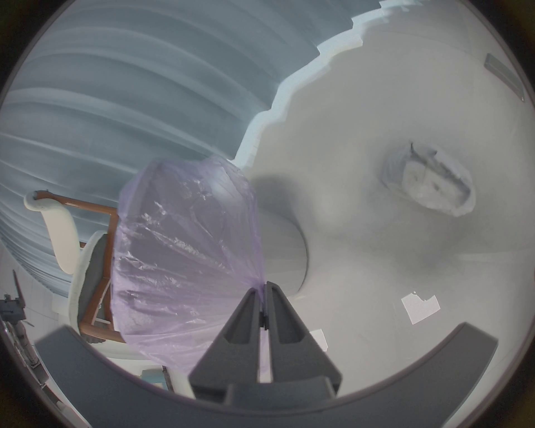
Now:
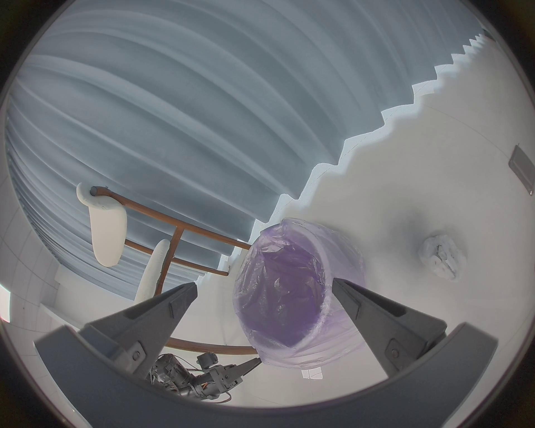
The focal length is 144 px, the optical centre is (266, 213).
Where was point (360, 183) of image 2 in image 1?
[296, 119]
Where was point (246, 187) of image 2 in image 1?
[177, 158]
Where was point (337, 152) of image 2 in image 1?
[269, 96]
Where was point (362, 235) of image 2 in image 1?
[301, 178]
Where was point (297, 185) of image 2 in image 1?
[230, 143]
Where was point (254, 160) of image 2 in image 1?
[169, 123]
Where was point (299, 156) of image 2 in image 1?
[229, 111]
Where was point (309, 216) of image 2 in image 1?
[248, 175]
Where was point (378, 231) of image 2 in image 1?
[321, 166]
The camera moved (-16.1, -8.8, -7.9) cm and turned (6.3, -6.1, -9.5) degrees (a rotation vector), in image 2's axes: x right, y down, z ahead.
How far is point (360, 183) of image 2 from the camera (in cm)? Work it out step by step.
Same point in image 1: (296, 119)
Lens distortion: too large to triangulate
Estimated depth ≈ 42.2 cm
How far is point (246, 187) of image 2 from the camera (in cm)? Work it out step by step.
Same point in image 1: (177, 158)
Lens distortion: too large to triangulate
Estimated depth ≈ 59.9 cm
